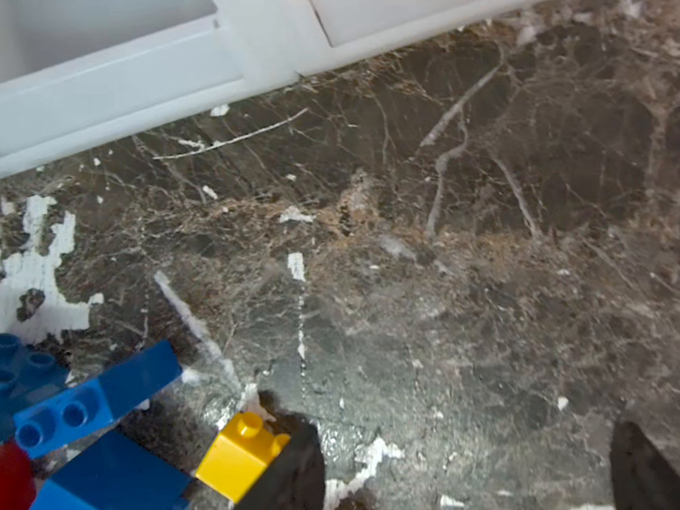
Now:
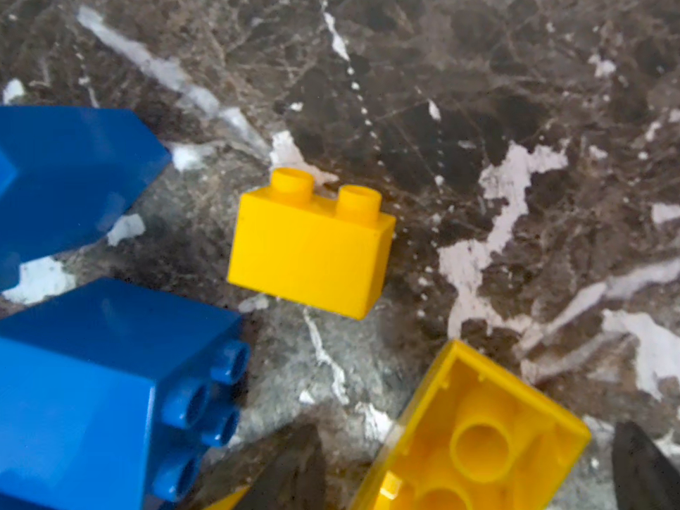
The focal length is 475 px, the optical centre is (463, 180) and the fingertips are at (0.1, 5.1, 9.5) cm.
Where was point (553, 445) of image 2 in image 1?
out of view
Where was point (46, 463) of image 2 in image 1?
out of view
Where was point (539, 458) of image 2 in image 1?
out of view
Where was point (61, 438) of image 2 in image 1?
out of view
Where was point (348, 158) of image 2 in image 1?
[285, 411]
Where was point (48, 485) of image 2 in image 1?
out of view
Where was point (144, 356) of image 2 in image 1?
out of view
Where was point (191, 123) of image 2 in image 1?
[200, 358]
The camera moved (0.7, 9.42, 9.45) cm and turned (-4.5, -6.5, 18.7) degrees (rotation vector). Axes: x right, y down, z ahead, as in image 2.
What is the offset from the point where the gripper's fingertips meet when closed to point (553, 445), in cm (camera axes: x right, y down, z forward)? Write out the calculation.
Match in image 1: out of view, so can't triangulate
Depth by eye ~ 9.7 cm
Right of the camera ~ 1.8 cm
Down from the camera ~ 5.0 cm
Offset = (right, down, depth) - fingertips = (1.8, 5.0, 9.7) - (0.1, 5.1, 9.5) = (1.7, -0.1, 0.2) cm
Between the fingers? yes
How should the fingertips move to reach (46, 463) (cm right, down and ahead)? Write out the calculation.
Match in image 1: out of view, so can't triangulate
Depth by eye ~ 9.6 cm
Right of the camera ~ -8.4 cm
Down from the camera ~ 5.3 cm
Offset = (right, down, depth) - fingertips = (-8.4, 5.3, 9.6) - (0.1, 5.1, 9.5) = (-8.5, 0.2, 0.1) cm
Between the fingers? no
